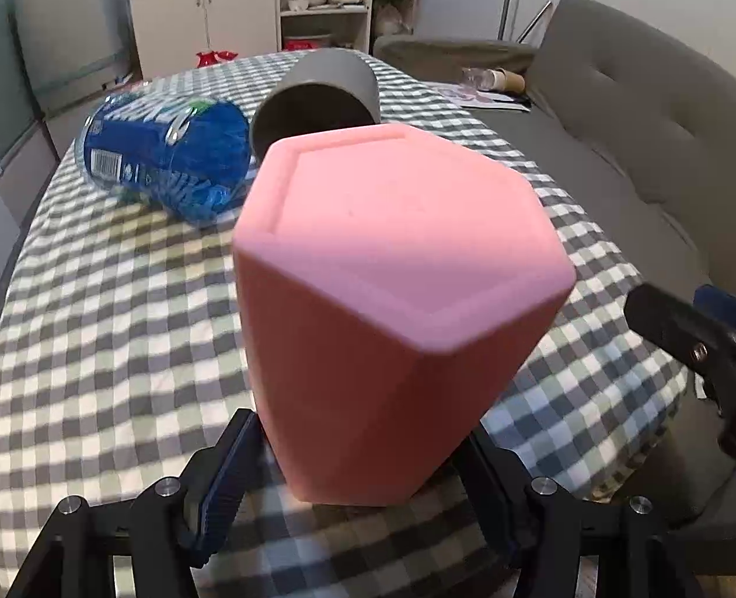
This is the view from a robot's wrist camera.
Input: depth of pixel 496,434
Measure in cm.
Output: 12.1cm
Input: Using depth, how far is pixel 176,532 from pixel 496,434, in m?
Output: 0.110m
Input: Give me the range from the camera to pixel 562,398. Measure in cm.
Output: 13.2cm
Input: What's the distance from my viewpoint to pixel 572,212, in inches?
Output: 8.3in
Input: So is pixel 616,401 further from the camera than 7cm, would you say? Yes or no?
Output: Yes
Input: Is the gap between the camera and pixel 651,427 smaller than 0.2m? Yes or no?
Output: Yes
